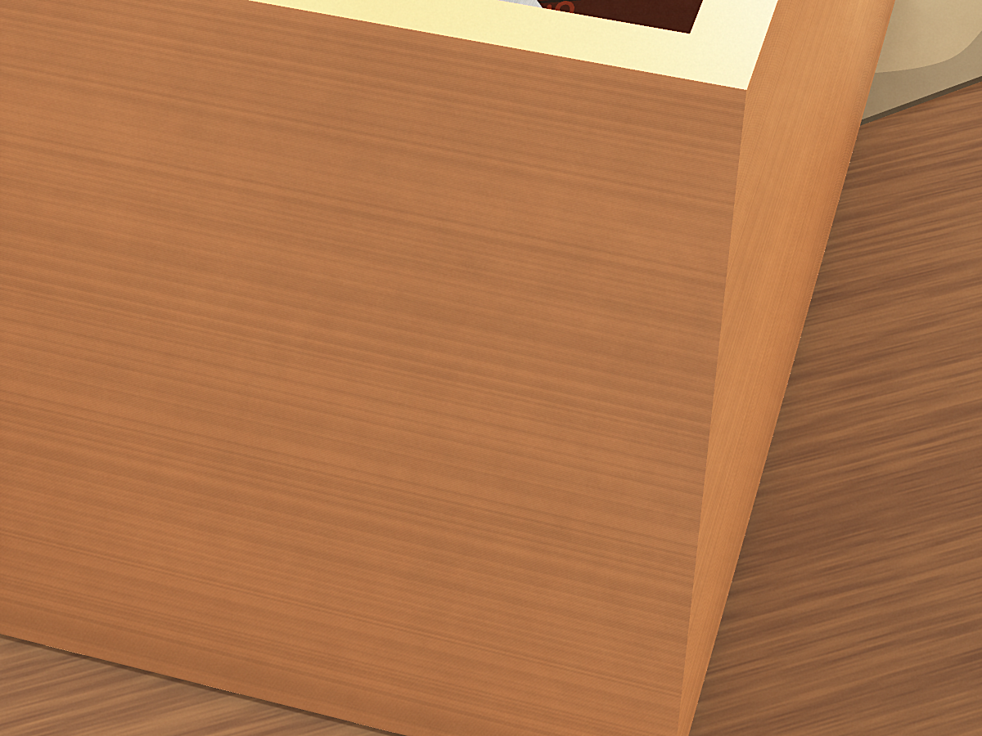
Q: Depth of the point at (787, 196) from the viewer?
A: 495 millimetres
Q: How far apart, point to point, are the point at (344, 626) and the point at (378, 409)?
A: 80 millimetres
Q: Would you say the point at (535, 468) or the point at (817, 491) is farther from the camera?
A: the point at (817, 491)
